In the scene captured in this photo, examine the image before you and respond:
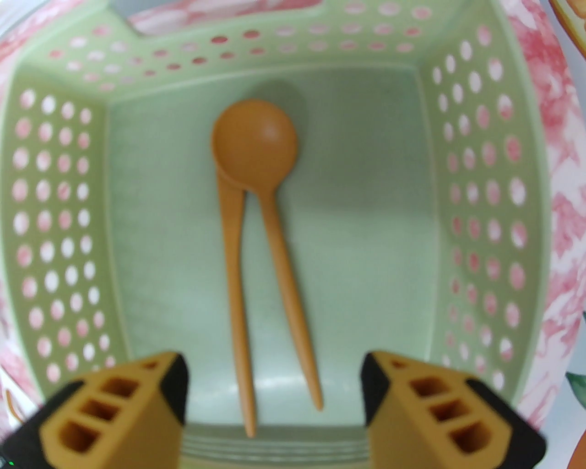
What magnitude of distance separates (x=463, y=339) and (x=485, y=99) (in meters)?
0.108

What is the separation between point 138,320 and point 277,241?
0.328ft

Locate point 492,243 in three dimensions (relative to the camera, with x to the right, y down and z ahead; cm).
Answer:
(8.6, 0.9, 9.6)

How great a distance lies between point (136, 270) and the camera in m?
0.164

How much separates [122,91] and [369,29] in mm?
139

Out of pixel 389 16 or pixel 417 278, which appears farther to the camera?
pixel 417 278

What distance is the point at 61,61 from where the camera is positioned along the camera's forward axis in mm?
98

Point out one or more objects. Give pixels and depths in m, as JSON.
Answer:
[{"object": "green basket", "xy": [54, 229], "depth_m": 0.119}, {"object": "spoon", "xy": [253, 141], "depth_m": 0.138}]

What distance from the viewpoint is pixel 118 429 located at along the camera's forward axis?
4.5 cm

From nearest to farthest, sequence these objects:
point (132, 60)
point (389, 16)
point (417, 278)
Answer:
point (389, 16) → point (132, 60) → point (417, 278)

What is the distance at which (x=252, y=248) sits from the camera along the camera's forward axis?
0.516ft

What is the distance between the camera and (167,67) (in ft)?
0.442

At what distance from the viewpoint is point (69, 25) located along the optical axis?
7.9 cm

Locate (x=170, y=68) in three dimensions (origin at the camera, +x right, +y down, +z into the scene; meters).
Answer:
(-0.054, -0.079, 0.137)

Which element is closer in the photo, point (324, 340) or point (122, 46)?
point (122, 46)

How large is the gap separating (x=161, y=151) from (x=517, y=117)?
0.170 m

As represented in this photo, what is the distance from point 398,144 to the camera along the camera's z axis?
0.146 metres

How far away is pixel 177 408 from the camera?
0.255ft
